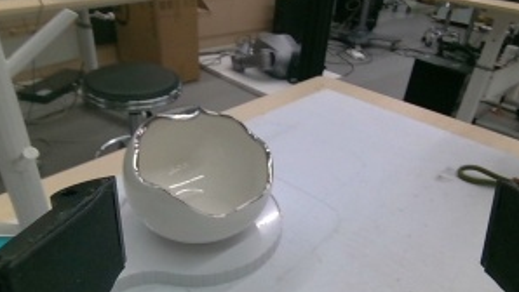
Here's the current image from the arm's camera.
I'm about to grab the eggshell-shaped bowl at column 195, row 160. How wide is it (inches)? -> The eggshell-shaped bowl at column 195, row 160: about 5.0 inches.
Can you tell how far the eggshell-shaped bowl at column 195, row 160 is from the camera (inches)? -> That's 15.0 inches.
